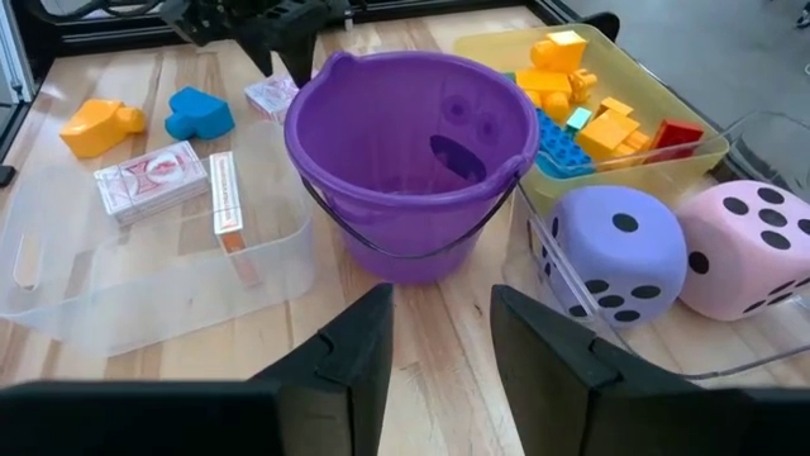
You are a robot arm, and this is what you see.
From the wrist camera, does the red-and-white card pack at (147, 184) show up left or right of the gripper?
left

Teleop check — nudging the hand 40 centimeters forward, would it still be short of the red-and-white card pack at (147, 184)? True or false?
false

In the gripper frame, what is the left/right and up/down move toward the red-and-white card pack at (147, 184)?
left by 25.6 centimeters; down by 4.1 centimeters

